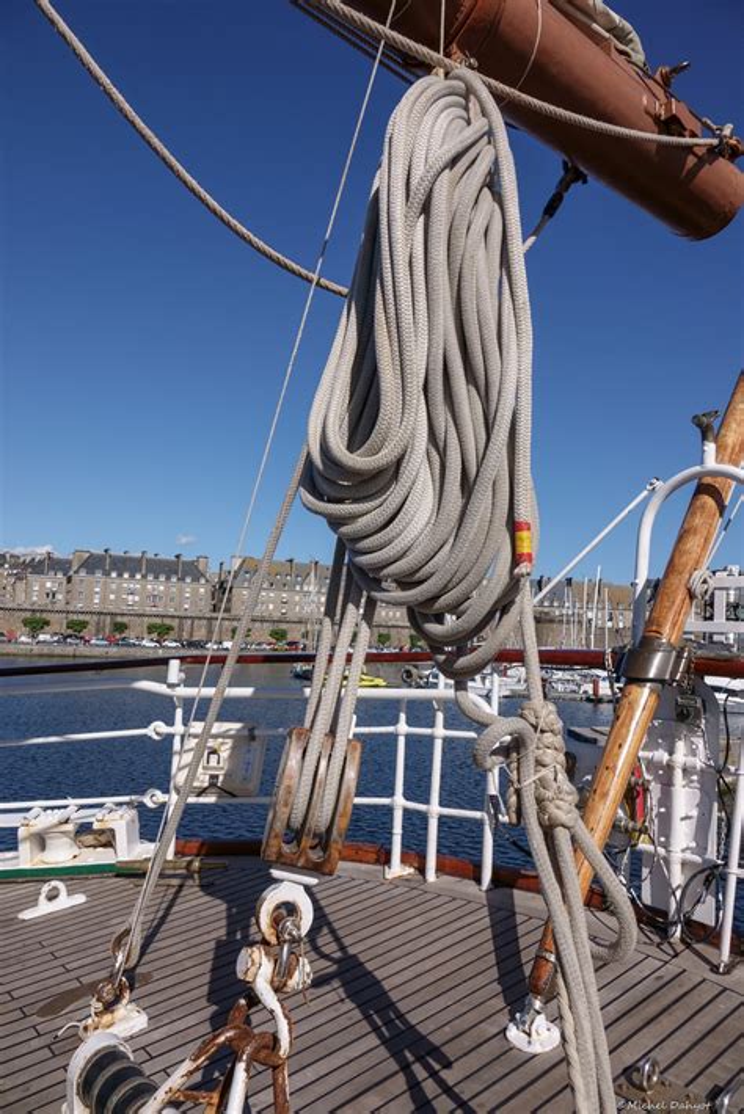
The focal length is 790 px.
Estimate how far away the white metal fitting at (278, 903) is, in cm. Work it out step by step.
Opposite edges: (277, 881), (277, 942)
True span ≈ 15.3 cm
Apparent span = 942 - 881 = 61 px
Distance = focal length · true span / apparent span = 790 · 15.3 / 61 = 198.1 cm
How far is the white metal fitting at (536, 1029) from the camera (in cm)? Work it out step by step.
Opposite edges: (514, 1014), (558, 1047)
True span ≈ 18.1 cm
Apparent span = √((558 - 514)² + (1047 - 1014)²) = 55 px
Distance = focal length · true span / apparent span = 790 · 18.1 / 55 = 260.0 cm
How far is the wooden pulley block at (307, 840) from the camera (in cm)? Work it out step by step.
Opposite edges: (329, 734), (298, 870)
True span ≈ 34.5 cm
Apparent span = √((329 - 298)² + (870 - 734)²) = 139 px
Distance = focal length · true span / apparent span = 790 · 34.5 / 139 = 196.1 cm
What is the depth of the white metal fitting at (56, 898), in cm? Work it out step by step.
Opposite edges: (17, 916), (85, 895)
True span ≈ 34.8 cm
Apparent span = √((85 - 17)² + (916 - 895)²) = 71 px
Distance = focal length · true span / apparent span = 790 · 34.8 / 71 = 387.2 cm
